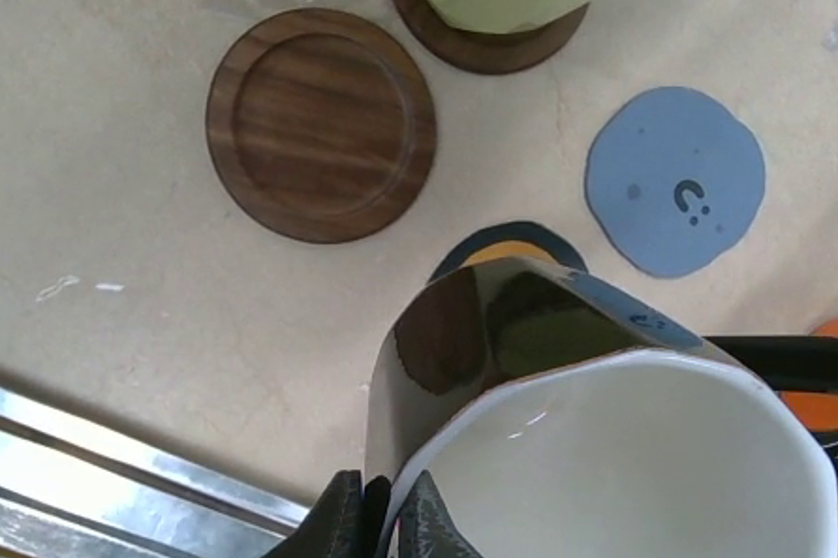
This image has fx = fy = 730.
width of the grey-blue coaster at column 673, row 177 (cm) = 8.2
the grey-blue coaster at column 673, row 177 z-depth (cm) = 33.1
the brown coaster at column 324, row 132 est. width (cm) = 8.9
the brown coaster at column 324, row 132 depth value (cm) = 28.8
